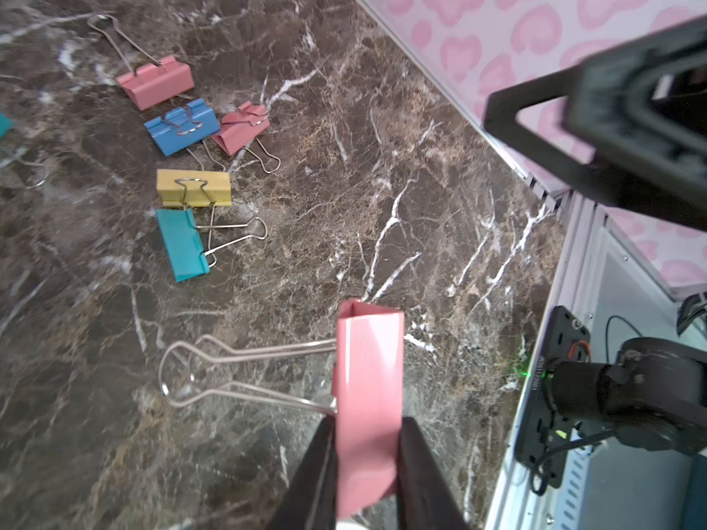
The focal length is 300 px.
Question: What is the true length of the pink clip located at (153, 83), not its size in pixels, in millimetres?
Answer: 53 mm.

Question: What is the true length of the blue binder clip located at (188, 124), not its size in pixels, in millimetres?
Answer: 51 mm.

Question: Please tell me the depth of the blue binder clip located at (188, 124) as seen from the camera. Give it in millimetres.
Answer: It's 245 mm away.

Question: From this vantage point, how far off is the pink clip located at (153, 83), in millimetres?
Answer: The camera is 243 mm from the pink clip located at (153, 83).

